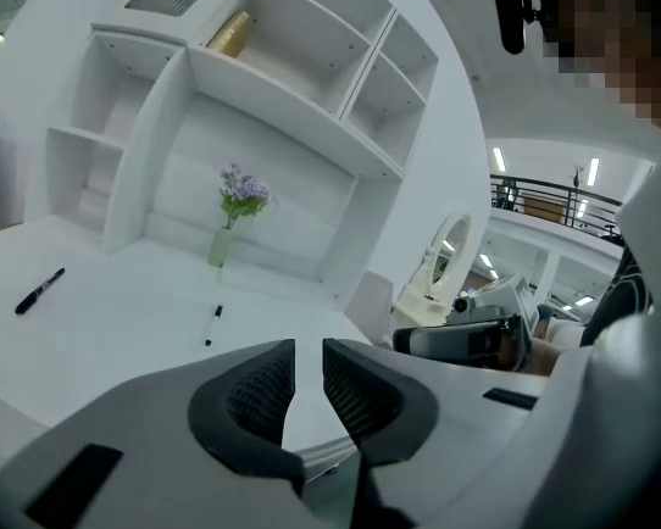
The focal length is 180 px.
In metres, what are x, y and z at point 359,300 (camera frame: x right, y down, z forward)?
(0.158, 0.198, 1.005)

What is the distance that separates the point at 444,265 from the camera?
1.514 metres

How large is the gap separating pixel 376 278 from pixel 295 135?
2.655 feet

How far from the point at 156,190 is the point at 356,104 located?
2.792 ft

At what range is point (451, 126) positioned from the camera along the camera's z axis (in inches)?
39.16

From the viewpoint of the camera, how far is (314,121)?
0.425m

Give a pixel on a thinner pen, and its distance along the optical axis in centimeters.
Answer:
(216, 318), 32.5 centimeters

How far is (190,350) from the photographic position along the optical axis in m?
0.228

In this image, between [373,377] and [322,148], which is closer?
[373,377]

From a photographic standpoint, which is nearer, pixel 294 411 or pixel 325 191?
pixel 294 411

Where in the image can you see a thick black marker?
[39, 291]

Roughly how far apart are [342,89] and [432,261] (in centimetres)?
124.0

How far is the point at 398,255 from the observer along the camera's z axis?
1.107 meters

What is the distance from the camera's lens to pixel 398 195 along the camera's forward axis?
59.9cm

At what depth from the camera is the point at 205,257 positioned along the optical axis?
54.4 centimetres

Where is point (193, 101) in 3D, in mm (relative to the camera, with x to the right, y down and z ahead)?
(-428, -523, 363)

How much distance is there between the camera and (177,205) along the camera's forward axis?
473 mm

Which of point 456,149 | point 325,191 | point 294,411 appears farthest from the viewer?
point 456,149

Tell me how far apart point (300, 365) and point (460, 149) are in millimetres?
1702
